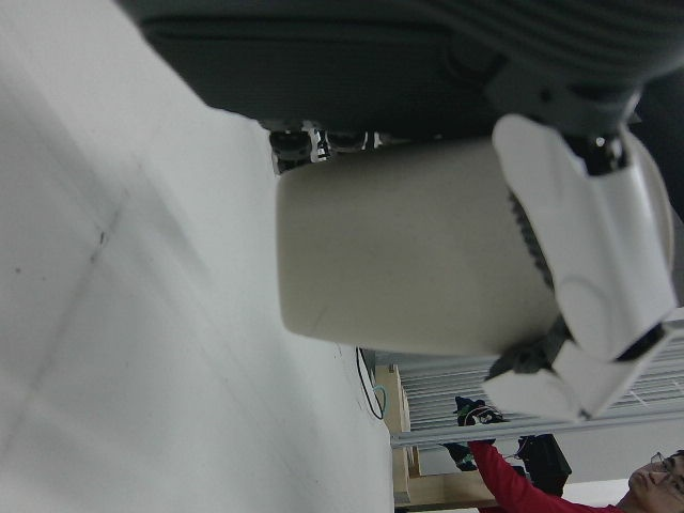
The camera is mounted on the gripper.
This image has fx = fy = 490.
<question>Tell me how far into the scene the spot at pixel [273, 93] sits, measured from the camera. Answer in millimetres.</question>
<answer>96 mm</answer>
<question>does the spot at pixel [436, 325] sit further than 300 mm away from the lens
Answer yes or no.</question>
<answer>no</answer>
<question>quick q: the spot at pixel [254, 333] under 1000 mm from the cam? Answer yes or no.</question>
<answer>yes</answer>
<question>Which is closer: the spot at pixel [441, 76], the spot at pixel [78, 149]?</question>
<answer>the spot at pixel [441, 76]</answer>
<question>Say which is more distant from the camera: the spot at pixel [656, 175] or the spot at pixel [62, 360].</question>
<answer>the spot at pixel [62, 360]</answer>
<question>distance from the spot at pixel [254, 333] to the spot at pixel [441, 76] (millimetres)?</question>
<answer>388 mm</answer>
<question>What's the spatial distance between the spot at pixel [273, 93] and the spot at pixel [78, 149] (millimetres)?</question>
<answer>181 mm</answer>
